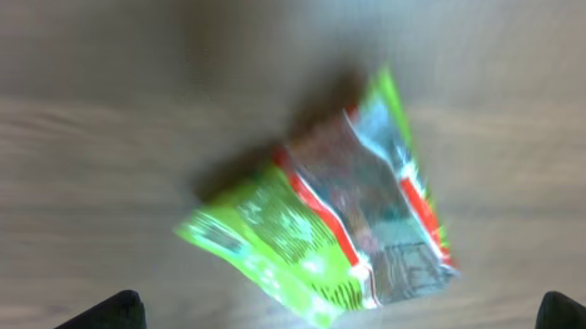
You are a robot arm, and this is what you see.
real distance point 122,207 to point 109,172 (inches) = 1.1
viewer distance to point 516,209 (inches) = 11.1
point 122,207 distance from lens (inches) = 11.5
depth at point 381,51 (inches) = 9.4
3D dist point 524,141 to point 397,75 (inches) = 3.9
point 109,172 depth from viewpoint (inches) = 11.0
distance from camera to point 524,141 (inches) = 10.2
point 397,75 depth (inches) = 9.6
